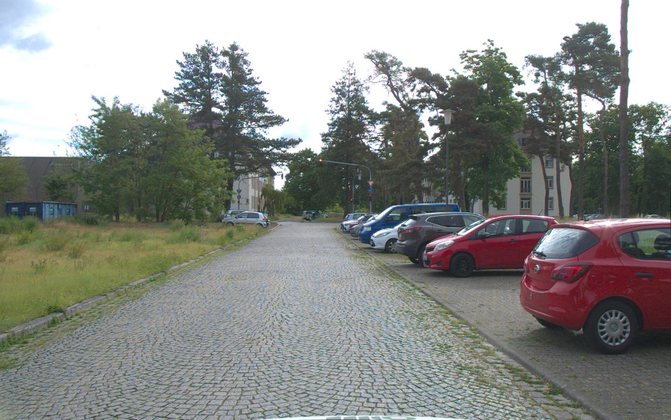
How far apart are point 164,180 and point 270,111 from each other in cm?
3021

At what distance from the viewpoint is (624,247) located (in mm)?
6586

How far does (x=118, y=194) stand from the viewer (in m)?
42.7

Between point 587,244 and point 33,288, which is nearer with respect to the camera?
point 587,244

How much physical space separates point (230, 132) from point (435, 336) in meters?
59.8

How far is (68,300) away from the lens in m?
9.16

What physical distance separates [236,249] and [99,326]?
655 inches

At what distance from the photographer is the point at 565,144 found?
3129 inches

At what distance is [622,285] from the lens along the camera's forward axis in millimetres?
6447

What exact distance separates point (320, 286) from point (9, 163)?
75.1 metres

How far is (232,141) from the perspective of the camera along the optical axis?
6556 cm

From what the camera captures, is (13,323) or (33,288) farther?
(33,288)

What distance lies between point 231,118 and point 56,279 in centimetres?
5297

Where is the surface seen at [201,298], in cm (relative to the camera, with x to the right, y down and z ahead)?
(-254, 158, 1026)

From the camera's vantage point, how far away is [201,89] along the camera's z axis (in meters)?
65.4

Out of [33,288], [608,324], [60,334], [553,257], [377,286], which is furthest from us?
[377,286]

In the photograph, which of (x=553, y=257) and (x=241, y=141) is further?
(x=241, y=141)

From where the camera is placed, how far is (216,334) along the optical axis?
7077mm

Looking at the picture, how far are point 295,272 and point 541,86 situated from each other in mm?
66724

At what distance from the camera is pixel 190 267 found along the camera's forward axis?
1645 cm

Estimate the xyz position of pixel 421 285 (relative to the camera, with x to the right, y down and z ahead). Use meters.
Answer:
(1.76, 1.65, 12.37)

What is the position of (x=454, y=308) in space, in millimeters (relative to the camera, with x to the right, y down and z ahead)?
(1908, 1629, 9456)

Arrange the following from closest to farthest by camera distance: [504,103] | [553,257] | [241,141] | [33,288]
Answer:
[553,257], [33,288], [504,103], [241,141]
